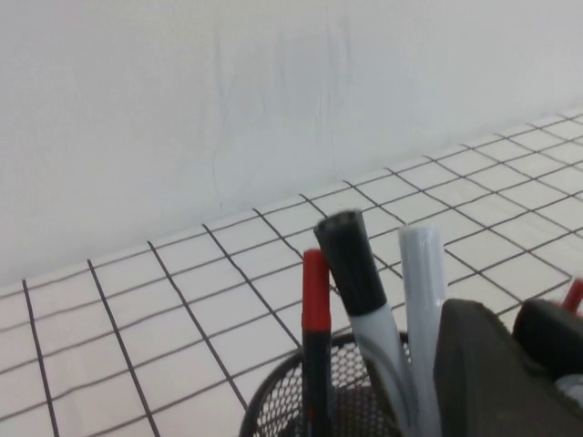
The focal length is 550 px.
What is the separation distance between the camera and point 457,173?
0.538 m

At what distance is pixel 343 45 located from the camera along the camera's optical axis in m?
0.476

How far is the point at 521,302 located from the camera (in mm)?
370

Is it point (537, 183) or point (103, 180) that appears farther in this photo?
point (537, 183)

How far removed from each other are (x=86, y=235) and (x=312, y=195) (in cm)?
20.6

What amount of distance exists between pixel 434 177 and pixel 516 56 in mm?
168

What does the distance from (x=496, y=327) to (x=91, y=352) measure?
1.041 ft

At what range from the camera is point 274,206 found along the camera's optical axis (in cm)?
51.3

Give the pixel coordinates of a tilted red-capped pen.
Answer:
(574, 297)

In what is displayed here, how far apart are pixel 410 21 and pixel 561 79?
241mm

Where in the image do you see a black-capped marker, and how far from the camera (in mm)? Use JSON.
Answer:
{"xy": [351, 265], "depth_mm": 179}

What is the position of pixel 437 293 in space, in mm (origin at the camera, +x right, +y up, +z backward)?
(47, -21, -170)

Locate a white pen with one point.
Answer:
(420, 291)

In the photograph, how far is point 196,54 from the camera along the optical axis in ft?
1.376

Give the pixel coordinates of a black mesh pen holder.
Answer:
(274, 406)

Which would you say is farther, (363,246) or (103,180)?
(103,180)

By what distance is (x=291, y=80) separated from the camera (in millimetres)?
469

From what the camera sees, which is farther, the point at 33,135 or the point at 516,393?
the point at 33,135

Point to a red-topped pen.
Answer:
(315, 300)

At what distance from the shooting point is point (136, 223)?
464 mm

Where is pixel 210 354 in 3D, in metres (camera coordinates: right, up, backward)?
(-0.048, -0.082, -0.352)

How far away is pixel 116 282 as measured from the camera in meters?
0.429
